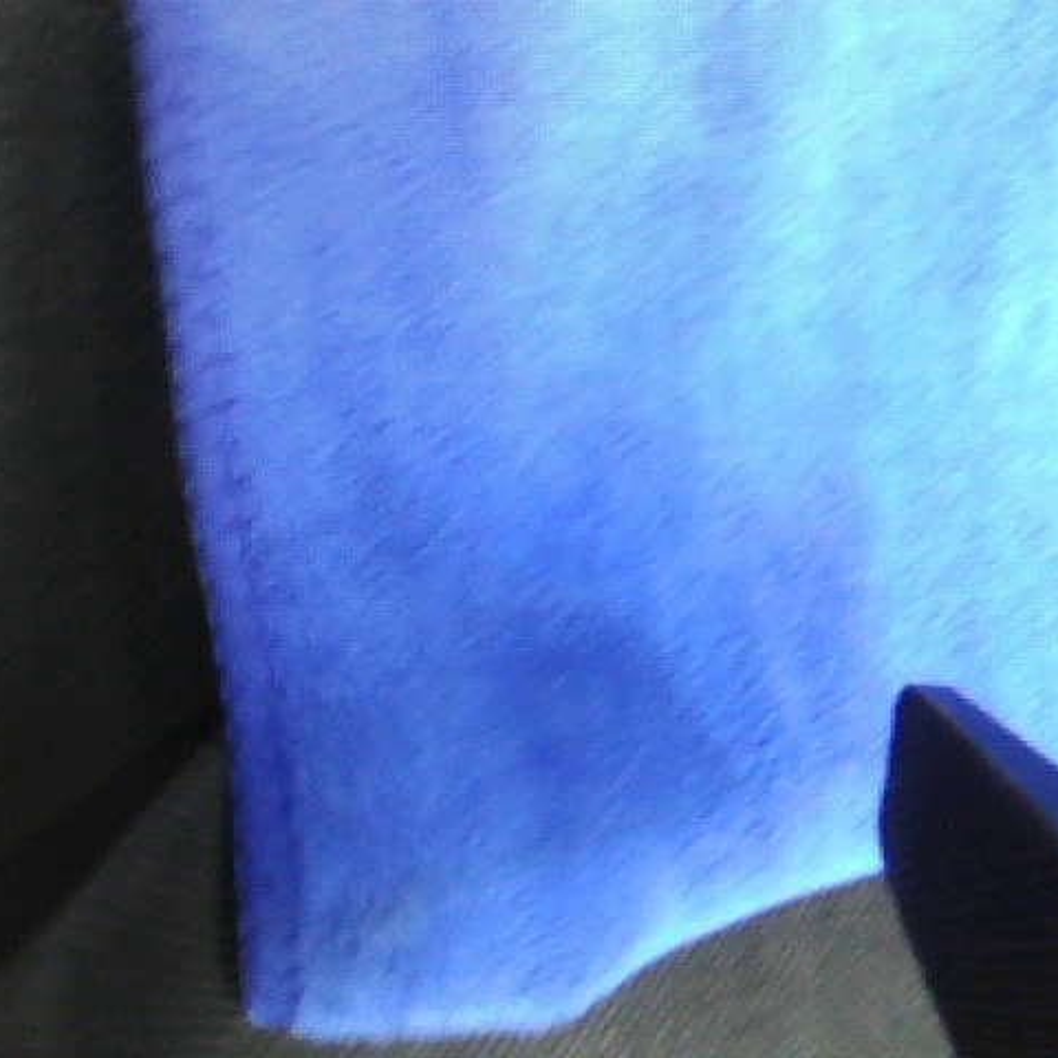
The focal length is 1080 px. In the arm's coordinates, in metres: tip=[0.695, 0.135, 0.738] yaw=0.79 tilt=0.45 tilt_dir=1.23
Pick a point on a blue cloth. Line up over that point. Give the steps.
Blue cloth: pixel (677, 380)
Where the gripper would land: (581, 766)
Error right in the picture ≈ 0.014 m
Error up in the picture ≈ 0.042 m
Picture right, in the arm's axes = (cos(yaw), sin(yaw)) = (cos(0.79), sin(0.79)) = (0.704, 0.710)
Picture up, in the arm's axes = (-sin(yaw), cos(yaw)) = (-0.710, 0.704)
Move = error right × picture right + error up × picture up = 0.014 × (0.704, 0.710) + 0.042 × (-0.710, 0.704) = (-0.020, 0.040) m
Target = tip + move = (0.695, 0.135) + (-0.020, 0.040) = (0.675, 0.175) m
Length of the move = √((-0.020)² + 0.040²) = 0.045 m
Lined up before moving (within 0.02 m)? 0.045 ≥ 0.02, so no
